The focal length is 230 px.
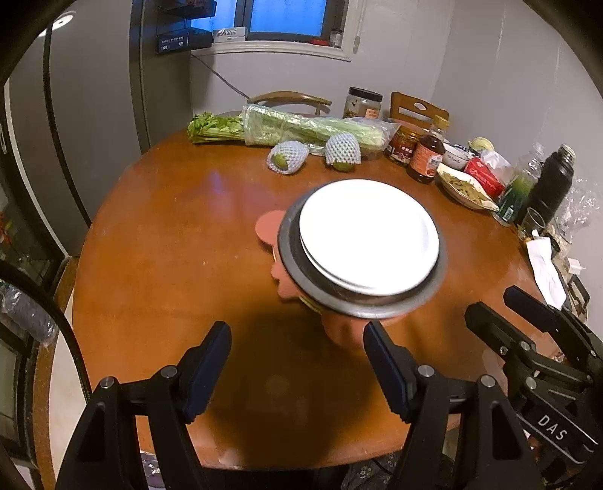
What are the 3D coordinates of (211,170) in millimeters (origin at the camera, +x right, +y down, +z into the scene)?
(-147, -155, 344)

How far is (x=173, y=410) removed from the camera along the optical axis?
52 mm

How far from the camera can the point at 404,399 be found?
6.3 cm

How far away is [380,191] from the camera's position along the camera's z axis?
186 millimetres

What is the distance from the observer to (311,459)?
12.4 cm

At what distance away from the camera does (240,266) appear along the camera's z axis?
0.748 ft

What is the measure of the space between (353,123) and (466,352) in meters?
0.431

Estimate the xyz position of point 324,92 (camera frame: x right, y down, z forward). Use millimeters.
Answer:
(153, -1031, 1110)

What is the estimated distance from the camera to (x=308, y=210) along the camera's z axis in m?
0.178

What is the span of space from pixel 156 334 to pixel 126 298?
5.7cm

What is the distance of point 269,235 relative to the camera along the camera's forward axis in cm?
21.3

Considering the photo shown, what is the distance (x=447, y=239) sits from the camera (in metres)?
0.309

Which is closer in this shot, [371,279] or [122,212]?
[371,279]

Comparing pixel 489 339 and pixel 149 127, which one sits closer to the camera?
pixel 489 339

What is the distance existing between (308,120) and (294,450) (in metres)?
0.456

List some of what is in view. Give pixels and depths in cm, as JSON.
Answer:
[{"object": "sauce bottle", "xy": [428, 156], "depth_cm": 37.4}, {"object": "round wooden table", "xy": [170, 264], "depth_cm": 21.7}, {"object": "metal bowl", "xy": [298, 271], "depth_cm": 17.0}]

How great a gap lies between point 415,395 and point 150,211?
0.339 metres

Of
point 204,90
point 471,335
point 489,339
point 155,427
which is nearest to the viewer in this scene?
point 155,427
